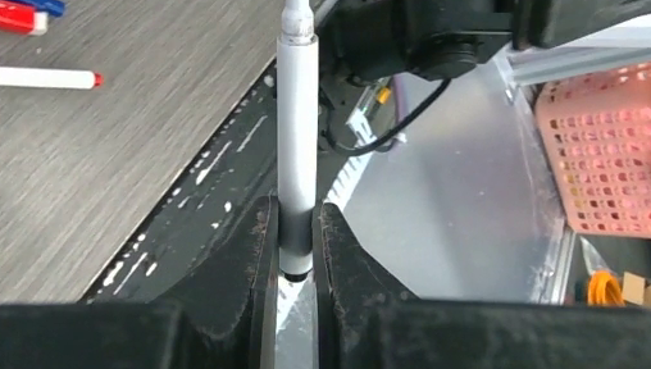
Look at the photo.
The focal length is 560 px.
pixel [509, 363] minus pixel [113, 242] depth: -27.1 centimetres
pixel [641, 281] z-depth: 396.4 centimetres
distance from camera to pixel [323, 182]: 44.0 centimetres
